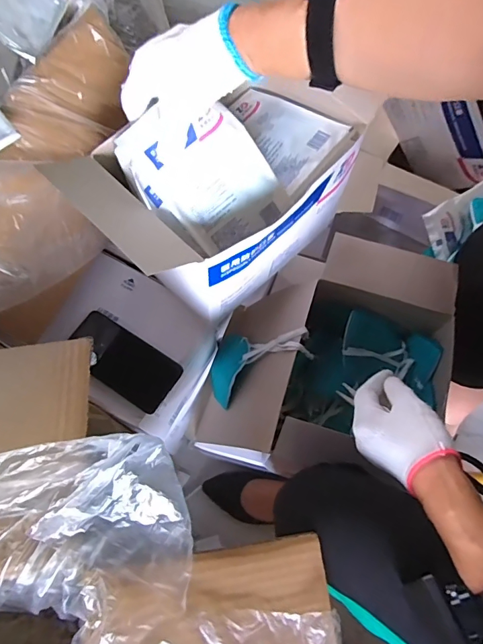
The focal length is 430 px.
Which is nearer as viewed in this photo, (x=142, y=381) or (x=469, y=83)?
(x=469, y=83)

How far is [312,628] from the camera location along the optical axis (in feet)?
1.064

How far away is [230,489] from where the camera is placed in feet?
2.721

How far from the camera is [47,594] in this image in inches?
11.61

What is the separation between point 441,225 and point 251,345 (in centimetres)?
45.0

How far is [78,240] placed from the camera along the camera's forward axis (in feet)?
1.858

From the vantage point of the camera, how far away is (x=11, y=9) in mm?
510

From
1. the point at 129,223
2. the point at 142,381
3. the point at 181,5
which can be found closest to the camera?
the point at 129,223

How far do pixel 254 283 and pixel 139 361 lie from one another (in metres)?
0.185

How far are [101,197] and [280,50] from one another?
208 millimetres

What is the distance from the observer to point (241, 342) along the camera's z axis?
0.669 meters

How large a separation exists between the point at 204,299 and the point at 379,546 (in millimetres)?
328

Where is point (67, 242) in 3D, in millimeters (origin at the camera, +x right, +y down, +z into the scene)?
(-229, -102, 556)

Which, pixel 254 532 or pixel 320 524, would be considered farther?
pixel 254 532

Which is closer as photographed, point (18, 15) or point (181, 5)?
point (18, 15)

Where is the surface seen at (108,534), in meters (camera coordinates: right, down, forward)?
(-0.095, 0.152, 0.291)

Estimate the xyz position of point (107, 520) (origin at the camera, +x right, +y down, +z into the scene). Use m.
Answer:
(-0.095, 0.142, 0.291)

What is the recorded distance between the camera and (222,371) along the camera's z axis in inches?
26.55

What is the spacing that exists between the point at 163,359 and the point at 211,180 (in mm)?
235

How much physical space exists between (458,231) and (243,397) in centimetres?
53.7

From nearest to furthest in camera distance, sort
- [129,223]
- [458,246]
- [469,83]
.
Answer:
1. [469,83]
2. [129,223]
3. [458,246]

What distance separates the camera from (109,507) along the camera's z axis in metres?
0.290

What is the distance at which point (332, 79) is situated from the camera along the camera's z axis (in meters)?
0.356
